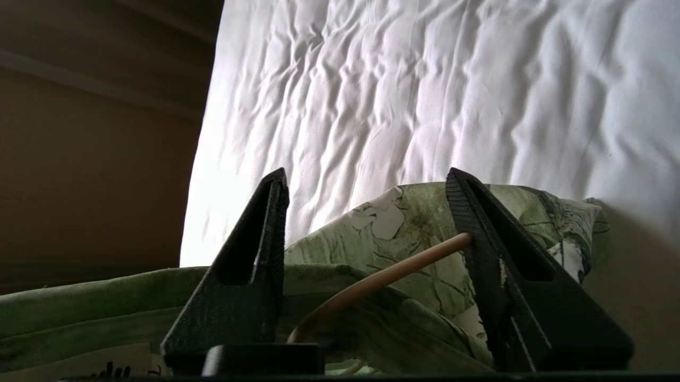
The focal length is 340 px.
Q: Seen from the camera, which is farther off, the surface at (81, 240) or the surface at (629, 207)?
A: surface at (81, 240)
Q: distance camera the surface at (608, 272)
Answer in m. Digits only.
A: 0.27
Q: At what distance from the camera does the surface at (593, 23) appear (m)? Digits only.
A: 0.29
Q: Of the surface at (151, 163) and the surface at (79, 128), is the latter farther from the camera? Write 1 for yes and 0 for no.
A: 0
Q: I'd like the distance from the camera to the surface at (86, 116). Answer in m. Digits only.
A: 1.33
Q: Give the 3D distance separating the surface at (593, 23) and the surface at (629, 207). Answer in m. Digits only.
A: 0.16
